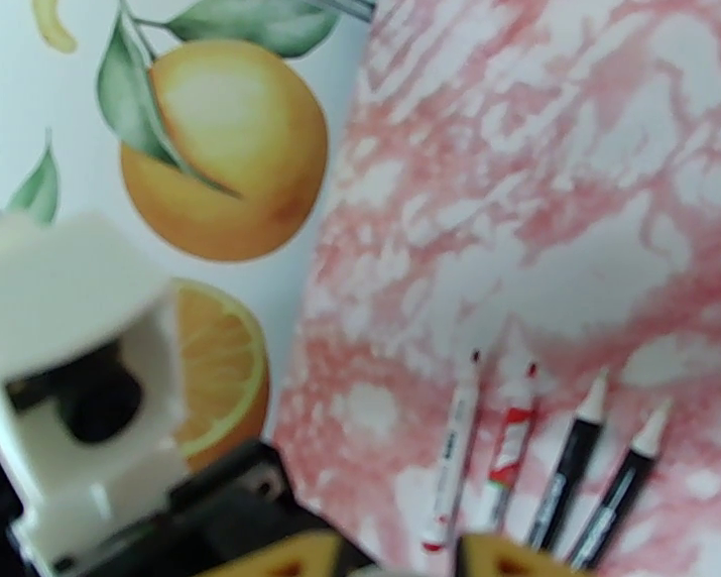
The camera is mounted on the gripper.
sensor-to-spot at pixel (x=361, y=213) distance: 65.6 cm
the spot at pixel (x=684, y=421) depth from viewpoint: 27.2 cm
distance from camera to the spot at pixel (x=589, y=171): 37.4 cm
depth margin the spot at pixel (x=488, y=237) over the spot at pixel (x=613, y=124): 8.6 cm
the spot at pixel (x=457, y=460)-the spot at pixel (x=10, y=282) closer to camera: the spot at pixel (x=10, y=282)
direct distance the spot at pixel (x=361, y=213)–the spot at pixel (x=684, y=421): 43.1 cm
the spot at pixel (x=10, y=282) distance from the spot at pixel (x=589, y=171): 33.7 cm
